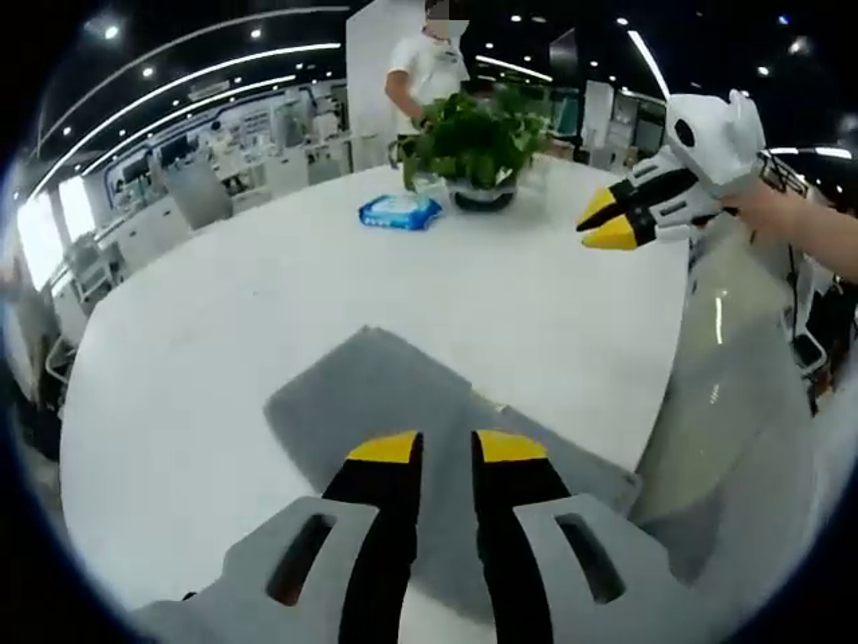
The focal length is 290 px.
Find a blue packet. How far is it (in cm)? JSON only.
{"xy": [392, 211], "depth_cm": 59.5}
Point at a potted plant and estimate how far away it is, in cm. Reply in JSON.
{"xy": [475, 144], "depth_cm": 53.3}
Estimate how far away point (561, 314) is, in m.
0.390
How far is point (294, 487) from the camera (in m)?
0.204
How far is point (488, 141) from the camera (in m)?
0.522
